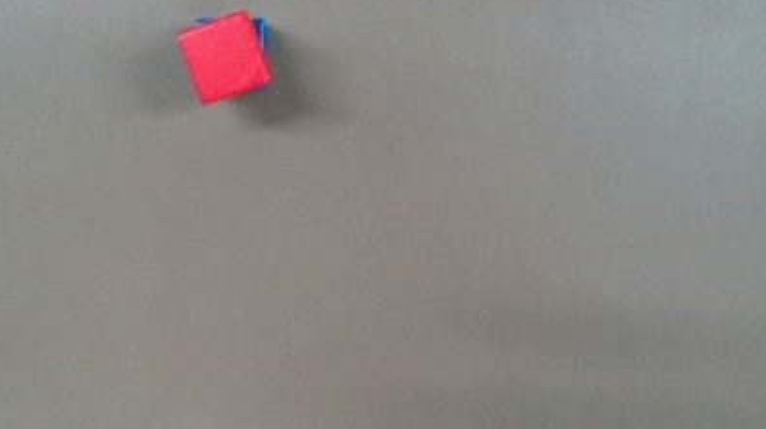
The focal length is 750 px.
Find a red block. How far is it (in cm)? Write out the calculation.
Position in the image: (224, 56)
Opposite edges: (212, 20), (237, 95)
Apparent size = √((237 - 212)² + (95 - 20)²) = 79 px
Real size ≈ 5.0 cm
Distance from the camera = focal length × real size / apparent size = 750 × 5.0 / 79 = 47.5 cm
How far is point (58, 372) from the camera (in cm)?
65.4
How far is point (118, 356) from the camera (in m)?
0.649
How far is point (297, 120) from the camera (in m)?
0.597
